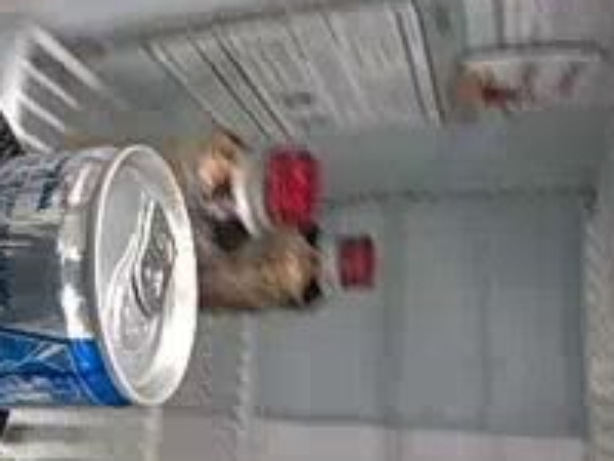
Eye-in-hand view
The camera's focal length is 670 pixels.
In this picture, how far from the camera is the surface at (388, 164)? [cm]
approximately 51.3 cm
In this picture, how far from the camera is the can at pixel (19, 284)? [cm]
approximately 11.3 cm
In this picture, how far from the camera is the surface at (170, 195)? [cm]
approximately 14.1 cm
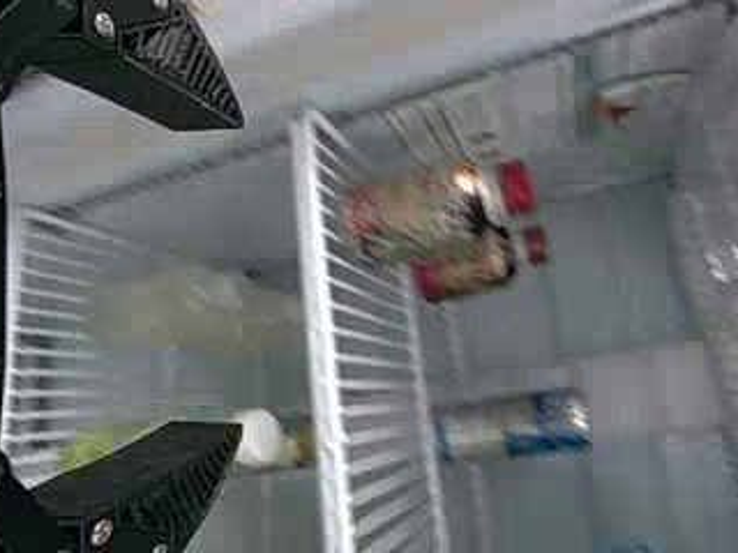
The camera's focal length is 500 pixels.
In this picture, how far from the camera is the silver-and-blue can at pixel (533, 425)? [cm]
approximately 40.0 cm
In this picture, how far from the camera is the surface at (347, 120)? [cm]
approximately 38.5 cm
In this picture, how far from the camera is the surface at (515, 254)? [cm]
approximately 45.4 cm
